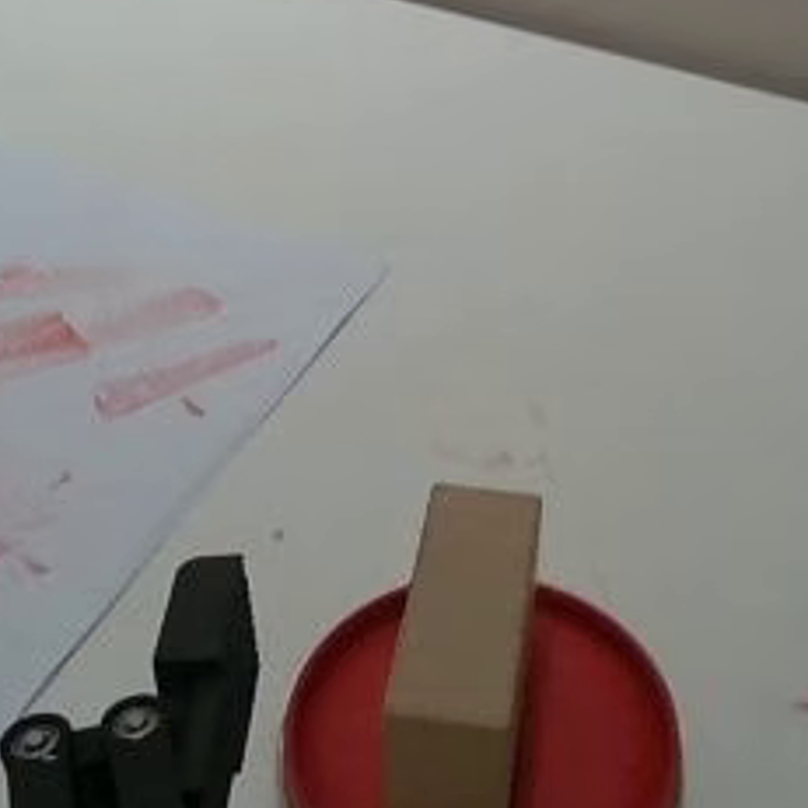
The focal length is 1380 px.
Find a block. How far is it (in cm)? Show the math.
Pixel: (463, 638)
Opposite edges: (397, 659), (522, 673)
Size in the image = √((522 - 397)² + (673 - 659)²) = 126 px
Actual size ≈ 1.9 cm
Depth = focal length × actual size / size in the image = 1380 × 1.9 / 126 = 20.8 cm
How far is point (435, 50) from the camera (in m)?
0.440
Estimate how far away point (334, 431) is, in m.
0.302
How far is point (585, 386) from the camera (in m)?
0.321
